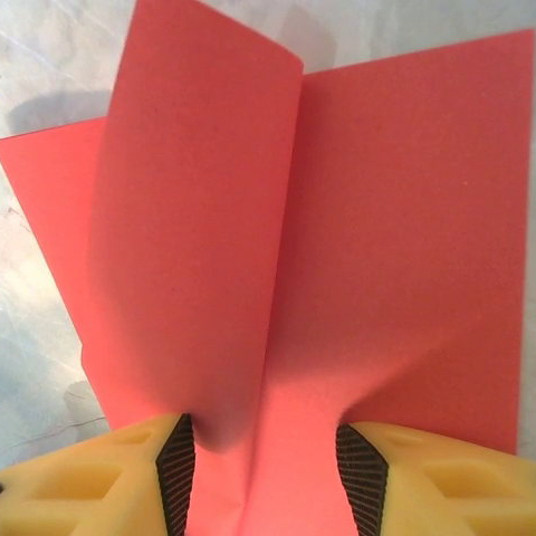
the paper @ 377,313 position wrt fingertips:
Right: 17 millimeters, up: 34 millimeters and back: 6 millimeters
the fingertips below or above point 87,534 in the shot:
Above
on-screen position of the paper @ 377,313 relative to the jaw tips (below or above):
Above
